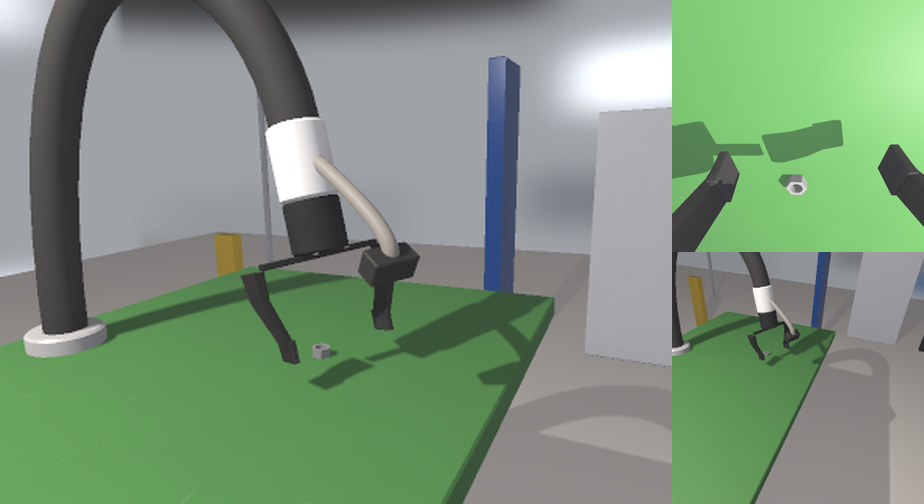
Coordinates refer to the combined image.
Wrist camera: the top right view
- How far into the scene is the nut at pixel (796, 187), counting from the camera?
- 16.3 cm.
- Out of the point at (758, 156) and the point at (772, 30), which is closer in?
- The point at (772, 30).
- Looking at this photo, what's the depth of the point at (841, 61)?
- 10.5 cm.
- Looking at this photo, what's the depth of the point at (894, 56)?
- 10.2 cm.
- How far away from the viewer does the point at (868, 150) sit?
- 14.0 cm.
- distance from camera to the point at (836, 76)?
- 11.0 cm.
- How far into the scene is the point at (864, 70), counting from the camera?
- 10.7 cm.
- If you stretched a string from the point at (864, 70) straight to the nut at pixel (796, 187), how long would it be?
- 13.1 cm.
